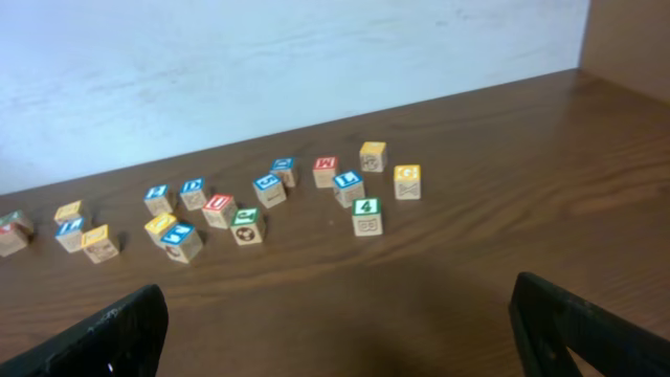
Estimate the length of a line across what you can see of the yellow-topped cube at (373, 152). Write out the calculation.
True size ≈ 4.1 cm
Edge pixels: (373, 141), (373, 171)
Size in pixels = 171 − 141 = 30 px
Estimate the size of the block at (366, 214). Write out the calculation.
True size ≈ 4.0 cm
Edge pixels: (365, 198), (368, 234)
Size in pixels = √((368 − 365)² + (234 − 198)²) = 36 px
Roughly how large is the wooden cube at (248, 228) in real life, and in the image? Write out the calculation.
True size ≈ 4.1 cm
Edge pixels: (248, 208), (248, 244)
Size in pixels = 244 − 208 = 36 px
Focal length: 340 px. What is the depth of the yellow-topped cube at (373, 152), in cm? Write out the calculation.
Distance from the camera = focal length × true size / size in pixels = 340 × 4.1 / 30 = 46.5 cm
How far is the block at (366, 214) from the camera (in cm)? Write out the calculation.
Distance from the camera = focal length × true size / size in pixels = 340 × 4.0 / 36 = 37.8 cm
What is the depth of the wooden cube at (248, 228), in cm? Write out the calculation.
Distance from the camera = focal length × true size / size in pixels = 340 × 4.1 / 36 = 38.7 cm
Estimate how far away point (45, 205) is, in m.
0.555
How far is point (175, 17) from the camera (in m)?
0.502
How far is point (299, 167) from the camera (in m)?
0.518
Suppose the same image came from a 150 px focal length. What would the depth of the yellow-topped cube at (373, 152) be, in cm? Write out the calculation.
Distance from the camera = focal length × true size / size in pixels = 150 × 4.1 / 30 = 20.5 cm
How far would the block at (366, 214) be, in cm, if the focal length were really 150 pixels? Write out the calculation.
Distance from the camera = focal length × true size / size in pixels = 150 × 4.0 / 36 = 16.7 cm
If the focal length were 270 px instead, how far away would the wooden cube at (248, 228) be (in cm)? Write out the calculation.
Distance from the camera = focal length × true size / size in pixels = 270 × 4.1 / 36 = 30.8 cm
